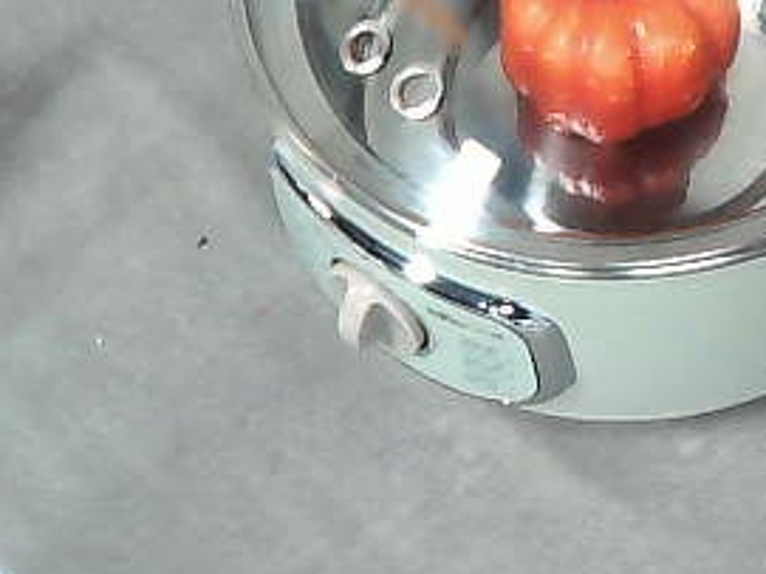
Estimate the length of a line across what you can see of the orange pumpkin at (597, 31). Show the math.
True span ≈ 7.4 cm
Opposite edges: (505, 35), (739, 26)
Span in pixels = √((739 - 505)² + (35 - 26)²) = 234 px
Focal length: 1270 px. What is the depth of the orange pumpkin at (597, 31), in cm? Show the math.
Distance from the camera = focal length · true span / span in pixels = 1270 · 7.4 / 234 = 40.2 cm
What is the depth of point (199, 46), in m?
0.559
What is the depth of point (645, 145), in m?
0.441
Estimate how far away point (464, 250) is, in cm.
35.6
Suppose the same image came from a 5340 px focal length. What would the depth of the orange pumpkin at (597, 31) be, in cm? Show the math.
Distance from the camera = focal length · true span / span in pixels = 5340 · 7.4 / 234 = 168.9 cm
